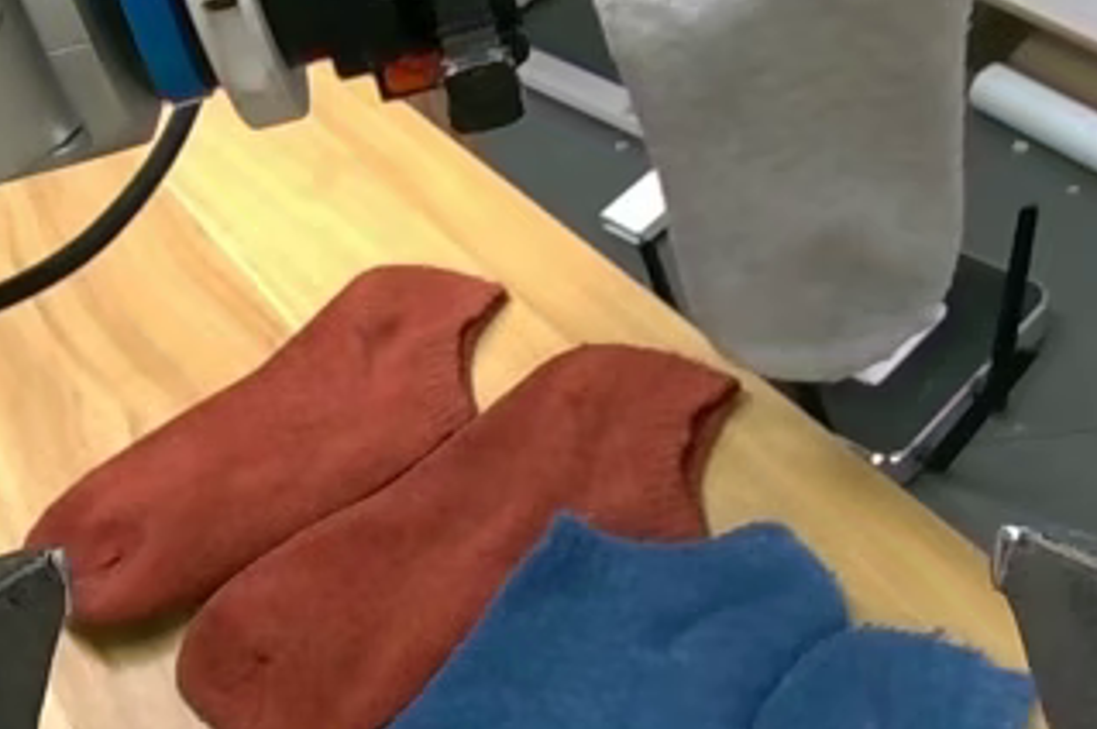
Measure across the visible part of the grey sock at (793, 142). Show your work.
Actual size ~ 7.6 cm
Edge pixels: (661, 183), (964, 91)
Apparent size = sqrt((964 - 661)**2 + (183 - 91)**2) = 317 px
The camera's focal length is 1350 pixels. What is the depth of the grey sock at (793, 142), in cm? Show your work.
Depth = focal length * actual size / apparent size = 1350 * 7.6 / 317 = 32.4 cm
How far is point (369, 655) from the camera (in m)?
0.388
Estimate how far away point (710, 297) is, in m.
0.369
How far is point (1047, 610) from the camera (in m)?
0.098
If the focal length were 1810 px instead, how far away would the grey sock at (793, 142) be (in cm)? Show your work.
Depth = focal length * actual size / apparent size = 1810 * 7.6 / 317 = 43.4 cm
